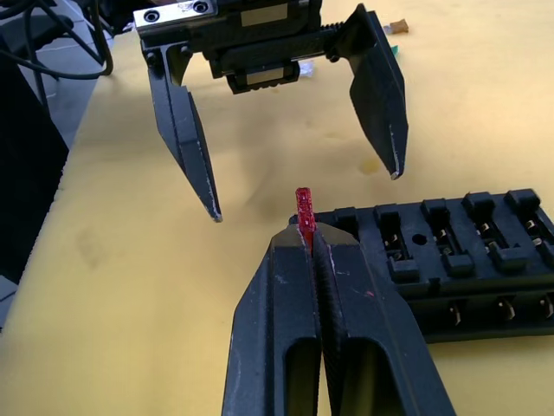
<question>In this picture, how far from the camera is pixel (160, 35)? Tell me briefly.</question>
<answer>About 5.5 in.</answer>
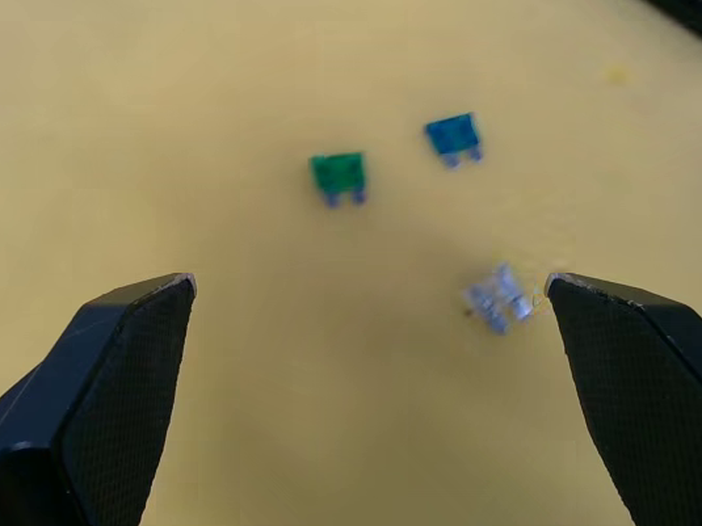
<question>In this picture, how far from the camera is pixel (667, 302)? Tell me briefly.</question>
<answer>About 3.2 in.</answer>
